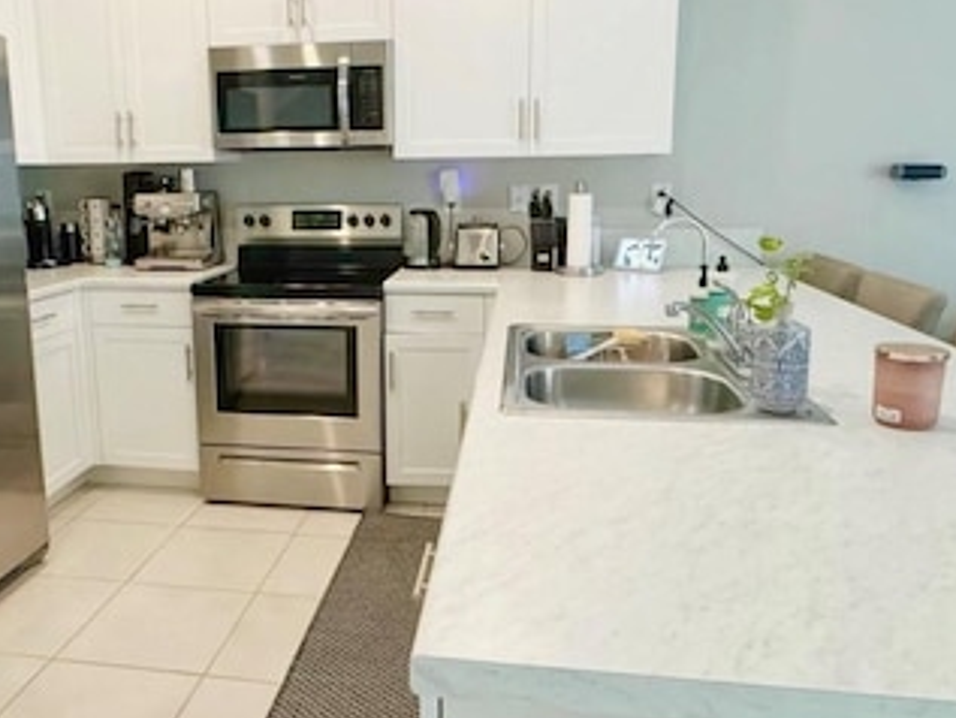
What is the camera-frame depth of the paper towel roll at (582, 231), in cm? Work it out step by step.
Opposite edges: (580, 189), (579, 274)
Real size parallel to the image plane ≈ 33.6 cm
Apparent size = √((580 - 579)² + (274 - 189)²) = 85 px
Focal length ≈ 820 px
Depth = focal length · real size / apparent size = 820 · 33.6 / 85 = 324.1 cm
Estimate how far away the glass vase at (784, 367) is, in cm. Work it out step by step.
Opposite edges: (784, 318), (779, 416)
Real size parallel to the image plane ≈ 17.3 cm
Apparent size = √((784 - 779)² + (416 - 318)²) = 98 px
Depth = focal length · real size / apparent size = 820 · 17.3 / 98 = 144.8 cm
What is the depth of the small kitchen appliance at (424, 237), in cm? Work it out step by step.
Opposite edges: (422, 207), (422, 267)
Real size parallel to the image plane ≈ 25.9 cm
Apparent size = 267 - 207 = 60 px
Depth = focal length · real size / apparent size = 820 · 25.9 / 60 = 354.0 cm
